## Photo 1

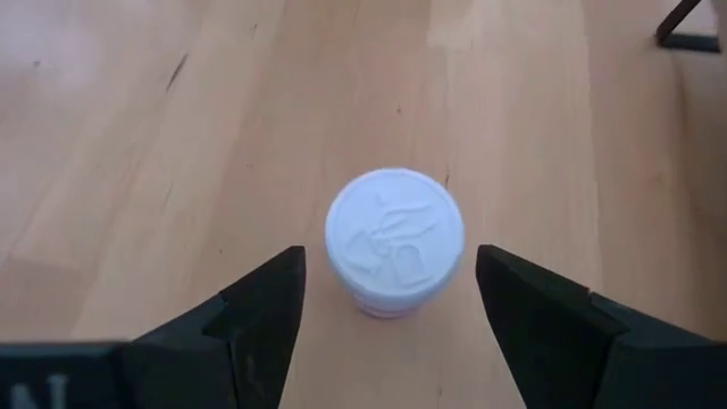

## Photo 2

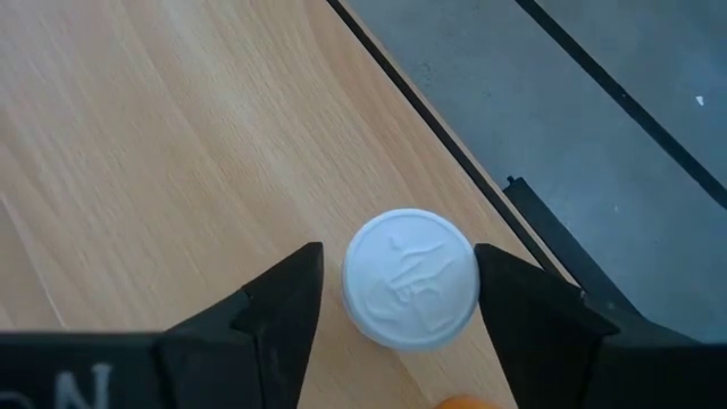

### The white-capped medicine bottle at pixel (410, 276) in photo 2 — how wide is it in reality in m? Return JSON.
{"result_m": 0.035}

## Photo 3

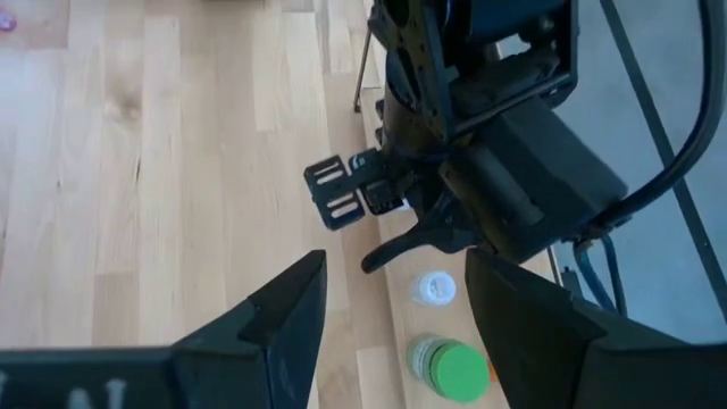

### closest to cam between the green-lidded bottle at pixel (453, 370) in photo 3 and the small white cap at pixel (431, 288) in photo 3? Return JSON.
{"result": "green-lidded bottle"}

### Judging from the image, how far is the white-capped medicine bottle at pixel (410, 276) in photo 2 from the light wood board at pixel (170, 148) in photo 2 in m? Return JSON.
{"result_m": 0.146}

